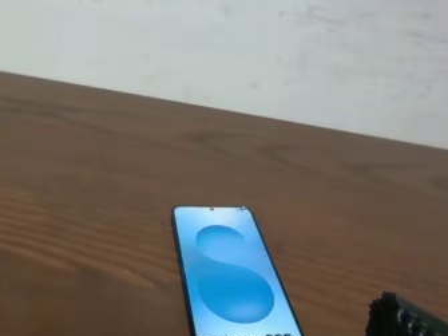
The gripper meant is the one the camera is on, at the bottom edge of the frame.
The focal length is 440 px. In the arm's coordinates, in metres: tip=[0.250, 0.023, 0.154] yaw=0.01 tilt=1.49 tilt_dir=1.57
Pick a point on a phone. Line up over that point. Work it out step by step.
Phone: at (238, 287)
Where the gripper would land: below the picture
Error right in the picture ~ 0.076 m
Error up in the picture ~ 0.165 m
Picture right, in the arm's axes = (cos(yaw), sin(yaw)) = (cos(0.01), sin(0.01)) = (1.000, 0.010)
Picture up, in the arm's axes = (-sin(yaw), cos(yaw)) = (-0.010, 1.000)
Move = error right * picture right + error up * picture up = 0.076 * (1.000, 0.010) + 0.165 * (-0.010, 1.000) = (0.074, 0.166) m
Target = tip + move = (0.250, 0.023) + (0.074, 0.166) = (0.324, 0.189) m
Distance to move = sqrt(0.074**2 + 0.166**2) = 0.182 m
Lined up before the move (within 0.02 m)? 0.182 >= 0.02, so no
